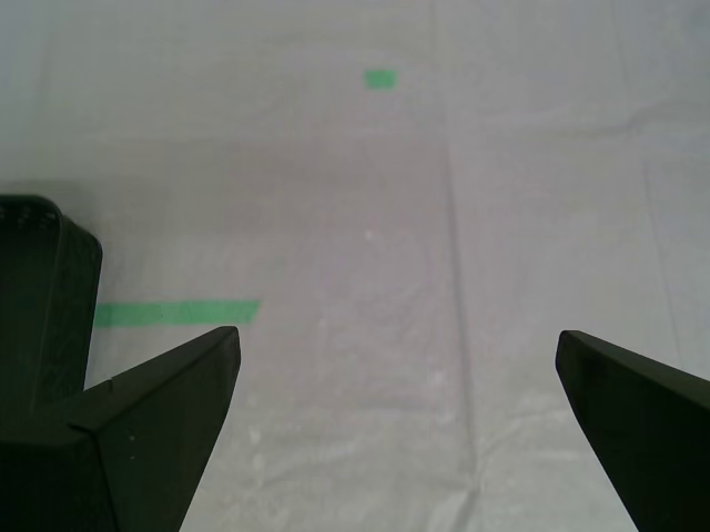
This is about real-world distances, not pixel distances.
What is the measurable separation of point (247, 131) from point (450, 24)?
0.713ft

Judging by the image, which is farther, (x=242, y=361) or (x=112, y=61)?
(x=112, y=61)

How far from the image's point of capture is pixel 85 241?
1.063 feet

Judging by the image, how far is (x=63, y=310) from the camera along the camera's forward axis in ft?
0.976

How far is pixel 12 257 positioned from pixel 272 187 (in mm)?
216

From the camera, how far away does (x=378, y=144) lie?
0.374 metres

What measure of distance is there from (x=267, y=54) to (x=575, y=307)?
35.0cm

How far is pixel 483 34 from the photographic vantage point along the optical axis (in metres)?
0.401

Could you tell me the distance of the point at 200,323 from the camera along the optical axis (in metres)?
0.337

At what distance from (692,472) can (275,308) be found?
0.298 metres

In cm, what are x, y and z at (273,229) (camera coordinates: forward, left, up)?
(35.5, 7.3, 3.2)

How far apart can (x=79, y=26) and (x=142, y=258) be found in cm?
24.3

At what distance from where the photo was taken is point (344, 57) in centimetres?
39.4

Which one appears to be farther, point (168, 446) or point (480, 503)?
point (480, 503)

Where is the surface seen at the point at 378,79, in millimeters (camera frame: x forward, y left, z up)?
(389, -15, 173)

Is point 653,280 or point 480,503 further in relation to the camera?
point 653,280

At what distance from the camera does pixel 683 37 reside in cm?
40.4

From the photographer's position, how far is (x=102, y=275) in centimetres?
34.5

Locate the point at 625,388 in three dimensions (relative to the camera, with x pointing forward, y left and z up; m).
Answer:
(0.082, -0.051, -0.023)

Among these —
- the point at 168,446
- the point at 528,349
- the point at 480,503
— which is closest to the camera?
the point at 168,446

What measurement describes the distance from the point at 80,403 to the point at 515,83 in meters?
0.419

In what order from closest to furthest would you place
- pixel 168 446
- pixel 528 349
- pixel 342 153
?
pixel 168 446 < pixel 528 349 < pixel 342 153

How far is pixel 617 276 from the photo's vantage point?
350 mm
